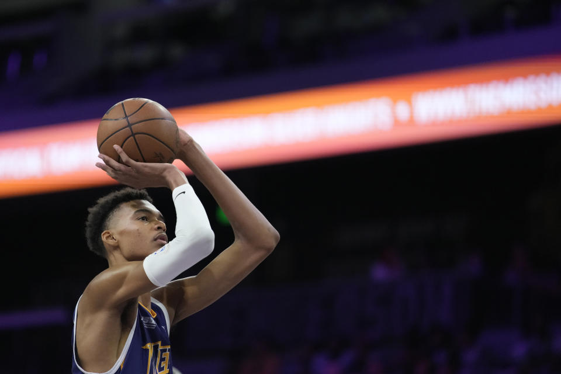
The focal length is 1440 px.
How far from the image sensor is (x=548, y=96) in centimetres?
1490

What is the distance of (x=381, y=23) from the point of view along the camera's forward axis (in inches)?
917

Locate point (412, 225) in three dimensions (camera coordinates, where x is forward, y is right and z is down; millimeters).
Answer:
(22312, 2048, 595)

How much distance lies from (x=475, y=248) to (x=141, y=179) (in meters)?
14.7

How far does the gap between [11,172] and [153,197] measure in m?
2.23

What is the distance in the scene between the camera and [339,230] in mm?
23281

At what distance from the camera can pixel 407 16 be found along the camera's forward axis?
22.1 m

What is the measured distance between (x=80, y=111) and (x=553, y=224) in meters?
6.59

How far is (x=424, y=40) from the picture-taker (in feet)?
59.0

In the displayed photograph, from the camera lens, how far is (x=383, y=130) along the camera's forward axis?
53.6 ft

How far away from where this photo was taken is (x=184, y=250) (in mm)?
4848

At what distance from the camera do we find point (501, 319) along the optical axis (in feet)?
48.3

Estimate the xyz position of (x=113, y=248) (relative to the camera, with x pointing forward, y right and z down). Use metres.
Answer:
(5.58, -0.65, 0.24)

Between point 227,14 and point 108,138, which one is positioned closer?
point 108,138

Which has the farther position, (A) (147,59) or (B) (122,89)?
(A) (147,59)

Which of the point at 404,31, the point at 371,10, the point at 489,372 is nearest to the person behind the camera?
the point at 489,372

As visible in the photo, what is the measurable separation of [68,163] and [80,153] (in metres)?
0.24

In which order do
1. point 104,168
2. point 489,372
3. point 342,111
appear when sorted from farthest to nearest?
point 342,111 > point 489,372 > point 104,168

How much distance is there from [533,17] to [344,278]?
265 inches

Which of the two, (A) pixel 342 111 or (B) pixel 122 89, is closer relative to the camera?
(A) pixel 342 111

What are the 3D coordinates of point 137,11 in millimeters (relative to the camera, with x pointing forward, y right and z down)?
(26891, -2687, -3289)

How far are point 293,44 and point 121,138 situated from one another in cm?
1568

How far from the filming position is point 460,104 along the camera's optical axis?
1571 cm
